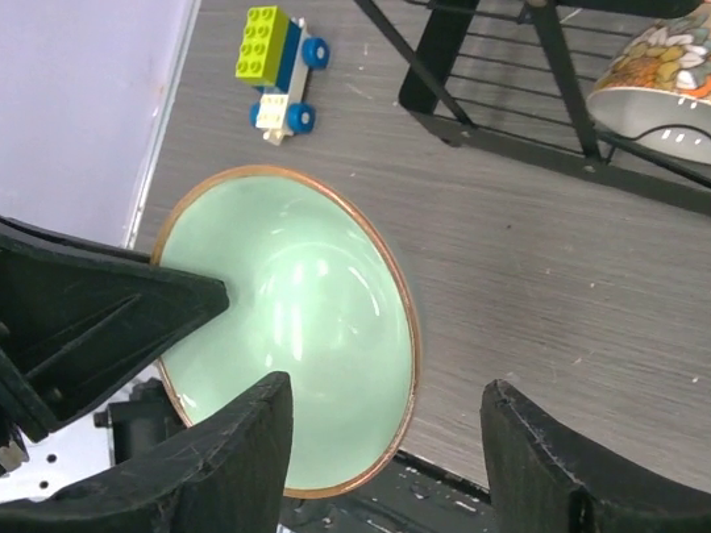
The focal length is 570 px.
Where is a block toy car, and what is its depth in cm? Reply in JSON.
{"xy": [286, 53], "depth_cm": 51.9}
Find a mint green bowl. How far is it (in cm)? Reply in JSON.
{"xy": [266, 233], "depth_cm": 22.2}
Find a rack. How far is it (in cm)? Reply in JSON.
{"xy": [507, 59], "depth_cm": 46.1}
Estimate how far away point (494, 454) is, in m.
0.129
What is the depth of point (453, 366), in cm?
46.4
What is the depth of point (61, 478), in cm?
40.2
